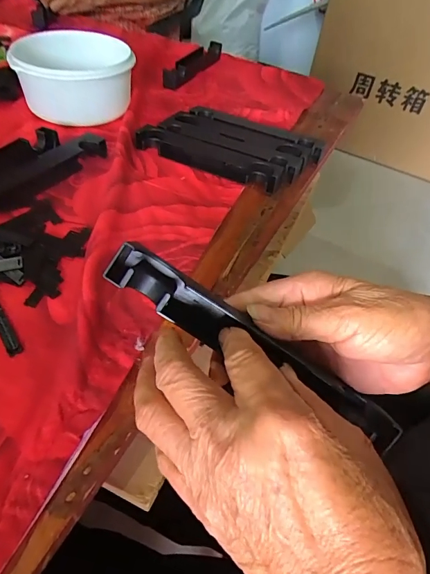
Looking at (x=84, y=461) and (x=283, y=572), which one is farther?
(x=84, y=461)

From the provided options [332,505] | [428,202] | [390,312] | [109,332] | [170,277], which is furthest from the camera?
[428,202]

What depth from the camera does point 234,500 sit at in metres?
0.151

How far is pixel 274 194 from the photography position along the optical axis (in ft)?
1.558

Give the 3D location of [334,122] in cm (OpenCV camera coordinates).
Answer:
(19.1, -26.3, 63.4)

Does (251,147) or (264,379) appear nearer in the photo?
(264,379)

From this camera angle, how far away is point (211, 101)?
0.649 meters

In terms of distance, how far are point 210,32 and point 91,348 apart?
1.800 m

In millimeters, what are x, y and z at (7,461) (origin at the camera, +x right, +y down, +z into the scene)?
(-133, 112, 247)

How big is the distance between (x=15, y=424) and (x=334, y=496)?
217mm

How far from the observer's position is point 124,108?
557mm

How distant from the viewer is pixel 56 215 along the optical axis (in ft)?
1.357

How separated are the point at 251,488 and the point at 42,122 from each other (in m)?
0.556

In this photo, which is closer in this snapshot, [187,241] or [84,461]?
[84,461]

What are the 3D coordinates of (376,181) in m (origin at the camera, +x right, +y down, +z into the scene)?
(0.562, -0.369, 1.374)

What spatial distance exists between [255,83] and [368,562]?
0.714m

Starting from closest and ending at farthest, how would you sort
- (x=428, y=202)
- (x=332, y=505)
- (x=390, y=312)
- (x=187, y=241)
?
(x=332, y=505)
(x=390, y=312)
(x=187, y=241)
(x=428, y=202)

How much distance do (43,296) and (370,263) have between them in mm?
1104

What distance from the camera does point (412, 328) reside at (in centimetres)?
21.6

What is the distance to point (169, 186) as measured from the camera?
0.470 metres

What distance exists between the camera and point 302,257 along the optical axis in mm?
1185

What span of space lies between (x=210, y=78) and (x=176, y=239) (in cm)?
44.5

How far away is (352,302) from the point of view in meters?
0.223
